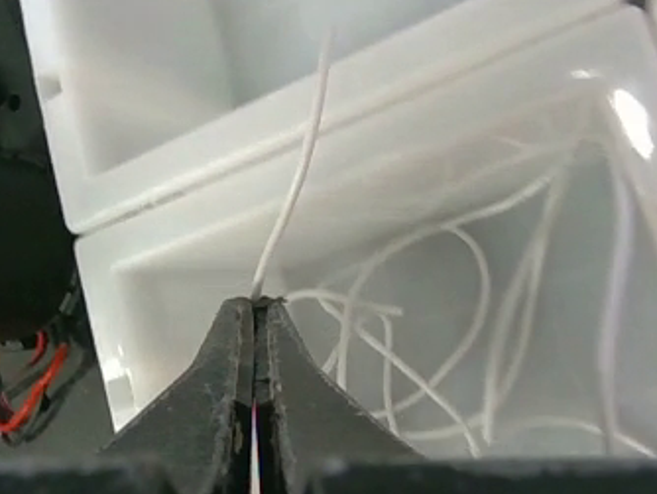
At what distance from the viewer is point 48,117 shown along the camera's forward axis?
6.73 inches

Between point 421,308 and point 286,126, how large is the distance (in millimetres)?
83

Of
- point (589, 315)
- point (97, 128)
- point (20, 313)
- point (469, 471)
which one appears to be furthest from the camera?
point (20, 313)

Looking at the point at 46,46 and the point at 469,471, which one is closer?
the point at 469,471

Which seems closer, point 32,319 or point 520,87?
point 520,87

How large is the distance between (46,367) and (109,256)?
0.116 meters

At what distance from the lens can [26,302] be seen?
23.0 centimetres

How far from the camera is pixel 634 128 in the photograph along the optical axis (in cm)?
11.8

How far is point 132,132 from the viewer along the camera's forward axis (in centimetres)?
18.2

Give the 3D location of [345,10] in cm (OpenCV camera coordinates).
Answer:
(0.5, -6.8, 22.0)

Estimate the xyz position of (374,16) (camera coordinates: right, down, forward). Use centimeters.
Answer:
(1.3, -6.5, 21.6)

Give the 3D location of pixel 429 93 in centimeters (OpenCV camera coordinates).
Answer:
(1.7, -2.6, 13.2)

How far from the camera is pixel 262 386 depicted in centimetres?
10.2

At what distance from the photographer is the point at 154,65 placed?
20.0 centimetres

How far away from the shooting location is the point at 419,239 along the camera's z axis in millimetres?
208

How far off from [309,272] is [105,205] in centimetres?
7.3

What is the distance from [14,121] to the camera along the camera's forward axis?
26.9 centimetres

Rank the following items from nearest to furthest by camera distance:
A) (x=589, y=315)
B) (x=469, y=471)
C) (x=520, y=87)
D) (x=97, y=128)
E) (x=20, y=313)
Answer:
(x=469, y=471)
(x=520, y=87)
(x=97, y=128)
(x=589, y=315)
(x=20, y=313)

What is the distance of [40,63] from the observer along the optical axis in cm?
17.2

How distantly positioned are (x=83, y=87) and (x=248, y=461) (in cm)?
12.1

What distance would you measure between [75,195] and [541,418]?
4.93 inches

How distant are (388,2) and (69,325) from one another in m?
0.145

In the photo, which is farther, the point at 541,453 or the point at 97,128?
the point at 541,453
